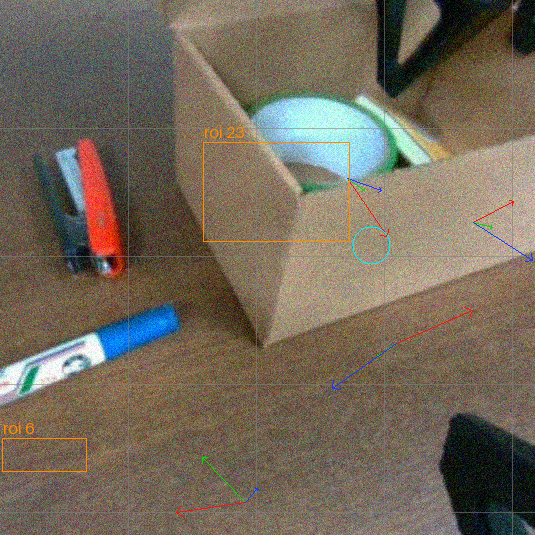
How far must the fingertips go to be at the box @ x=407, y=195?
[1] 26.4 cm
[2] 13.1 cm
2
